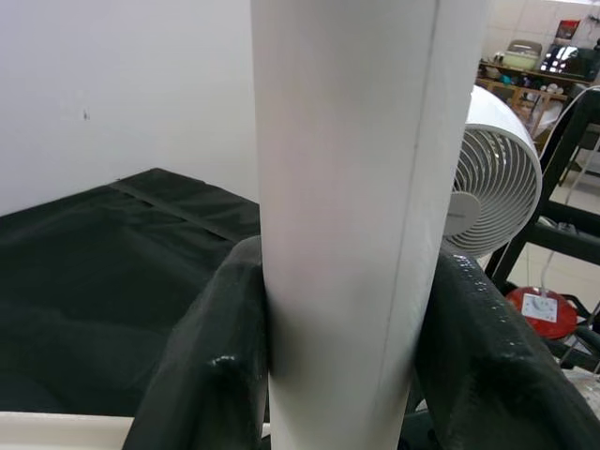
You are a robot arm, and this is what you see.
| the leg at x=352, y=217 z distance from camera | 6 centimetres |
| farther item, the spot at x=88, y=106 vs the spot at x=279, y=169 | the spot at x=88, y=106 |
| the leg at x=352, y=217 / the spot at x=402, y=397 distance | 4 centimetres |
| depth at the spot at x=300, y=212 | 6 centimetres |
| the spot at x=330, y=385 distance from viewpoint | 7 centimetres |
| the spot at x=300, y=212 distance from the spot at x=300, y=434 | 5 centimetres |
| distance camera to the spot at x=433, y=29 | 5 centimetres |
